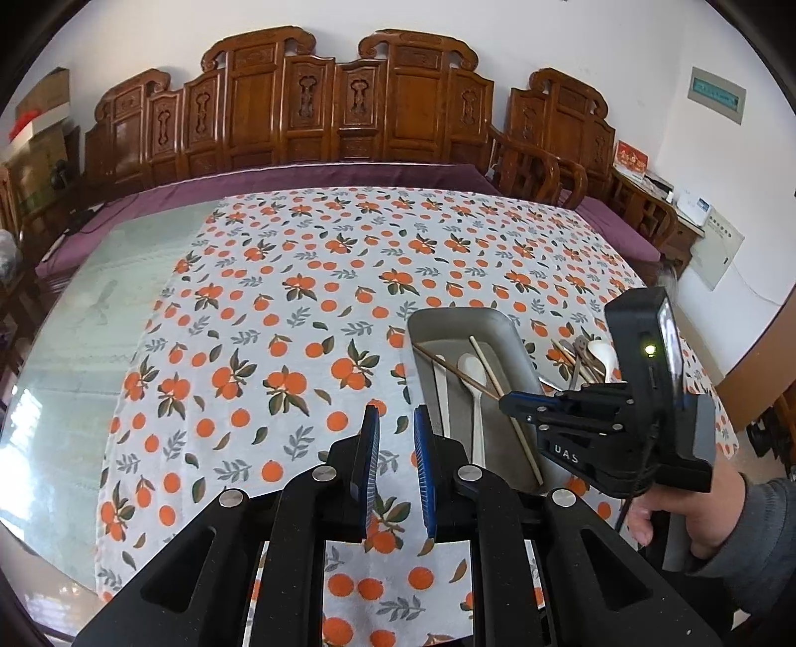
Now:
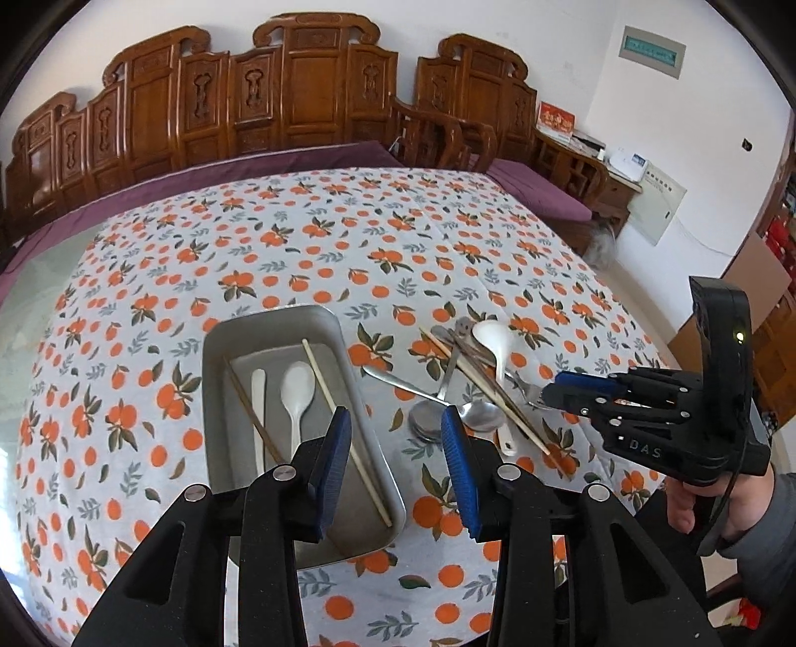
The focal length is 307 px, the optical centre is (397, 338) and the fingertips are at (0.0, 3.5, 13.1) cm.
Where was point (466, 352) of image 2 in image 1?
[585, 363]
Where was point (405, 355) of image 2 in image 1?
[544, 359]
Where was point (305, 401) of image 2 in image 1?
[481, 386]
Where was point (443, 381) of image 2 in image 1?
[570, 383]
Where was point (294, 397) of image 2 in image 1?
[474, 381]
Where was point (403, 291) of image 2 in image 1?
[536, 309]
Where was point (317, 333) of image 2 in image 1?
[485, 332]
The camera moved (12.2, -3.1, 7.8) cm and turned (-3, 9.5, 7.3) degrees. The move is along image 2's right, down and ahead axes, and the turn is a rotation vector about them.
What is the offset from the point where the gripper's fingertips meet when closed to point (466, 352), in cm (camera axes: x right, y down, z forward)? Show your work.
Same point in image 1: (585, 363)
Lens distortion: too large to triangulate
Estimated depth: about 32.3 cm
Right of the camera = (x - centre x) * depth / focal length = (466 - 397) * 32.3 / 307 = 7.3 cm
Down from the camera = (y - centre y) * depth / focal length = (352 - 338) * 32.3 / 307 = 1.5 cm
From the fingertips = (right, down, depth) - fingertips = (7.3, 1.5, 32.3) - (0.0, 3.5, 13.1) = (7.3, -2.0, 19.2) cm
If I closed now, would that point be between the fingertips? no
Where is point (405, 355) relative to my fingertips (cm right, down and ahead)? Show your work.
Same point in image 1: (544, 359)
Lens distortion: too large to triangulate
Estimated depth: about 32.0 cm
Right of the camera = (x - centre x) * depth / focal length = (405 - 397) * 32.0 / 307 = 0.8 cm
Down from the camera = (y - centre y) * depth / focal length = (355 - 338) * 32.0 / 307 = 1.8 cm
From the fingertips = (right, down, depth) - fingertips = (0.8, 1.8, 32.0) - (0.0, 3.5, 13.1) = (0.8, -1.7, 18.9) cm
If I closed now, would that point be between the fingertips? no
